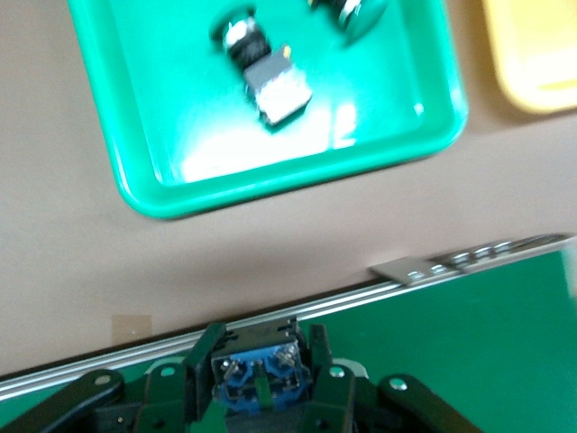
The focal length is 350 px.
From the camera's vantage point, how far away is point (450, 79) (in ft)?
0.83

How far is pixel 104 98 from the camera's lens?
23.2cm

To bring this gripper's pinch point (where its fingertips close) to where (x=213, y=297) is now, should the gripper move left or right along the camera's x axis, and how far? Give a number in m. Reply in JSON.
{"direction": "left", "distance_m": 0.048}

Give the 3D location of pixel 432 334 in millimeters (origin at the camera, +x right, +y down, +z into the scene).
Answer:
(84, 69, 207)

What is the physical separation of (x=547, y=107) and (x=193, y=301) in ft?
0.99

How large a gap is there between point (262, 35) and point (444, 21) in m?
0.13

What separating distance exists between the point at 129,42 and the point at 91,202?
121 mm

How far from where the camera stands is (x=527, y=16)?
27.8 cm

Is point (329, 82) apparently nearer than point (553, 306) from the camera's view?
No

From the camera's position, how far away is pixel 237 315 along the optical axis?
10.57 inches

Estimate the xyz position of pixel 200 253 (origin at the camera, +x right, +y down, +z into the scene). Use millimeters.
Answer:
(-68, 27, 265)

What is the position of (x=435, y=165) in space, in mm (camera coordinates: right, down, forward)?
(115, -42, 278)

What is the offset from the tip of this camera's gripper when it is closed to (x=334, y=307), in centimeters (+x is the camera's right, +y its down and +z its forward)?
(3.7, -0.8, 4.1)

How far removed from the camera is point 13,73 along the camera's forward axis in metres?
0.25

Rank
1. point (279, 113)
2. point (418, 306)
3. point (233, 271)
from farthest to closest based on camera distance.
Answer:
point (233, 271), point (279, 113), point (418, 306)

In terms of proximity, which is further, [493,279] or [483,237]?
[483,237]

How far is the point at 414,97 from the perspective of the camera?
0.27m

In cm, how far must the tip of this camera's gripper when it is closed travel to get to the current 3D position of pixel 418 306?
9.6

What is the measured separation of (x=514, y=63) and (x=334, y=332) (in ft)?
0.75

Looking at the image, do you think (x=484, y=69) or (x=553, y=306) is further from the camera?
(x=484, y=69)

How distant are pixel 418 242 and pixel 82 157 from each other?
0.27 meters

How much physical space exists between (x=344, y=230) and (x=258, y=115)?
0.363 feet

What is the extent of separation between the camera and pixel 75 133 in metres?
0.25

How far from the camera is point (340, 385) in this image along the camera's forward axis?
0.11m

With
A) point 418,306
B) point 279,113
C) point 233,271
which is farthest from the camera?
point 233,271

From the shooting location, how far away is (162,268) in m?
0.26

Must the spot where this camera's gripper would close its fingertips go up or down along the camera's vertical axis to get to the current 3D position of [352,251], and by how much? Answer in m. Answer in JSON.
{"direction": "up", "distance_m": 0.034}
